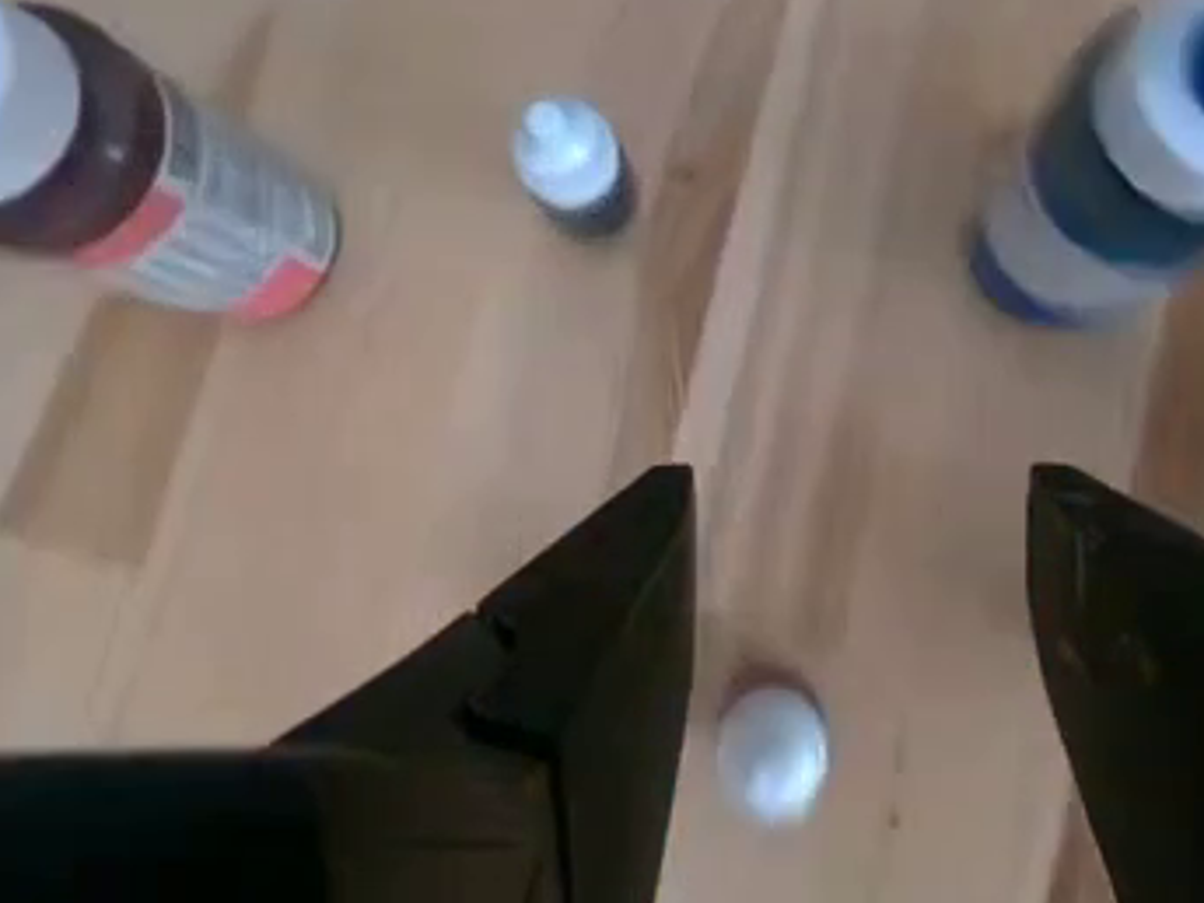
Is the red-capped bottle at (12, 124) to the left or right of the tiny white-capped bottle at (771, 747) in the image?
left
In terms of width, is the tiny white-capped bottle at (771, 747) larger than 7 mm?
Yes
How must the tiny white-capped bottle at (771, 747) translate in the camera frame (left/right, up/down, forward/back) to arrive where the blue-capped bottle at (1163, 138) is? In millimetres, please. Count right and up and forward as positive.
+46, +90, -47
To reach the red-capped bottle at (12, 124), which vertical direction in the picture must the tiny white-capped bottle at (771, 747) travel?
up
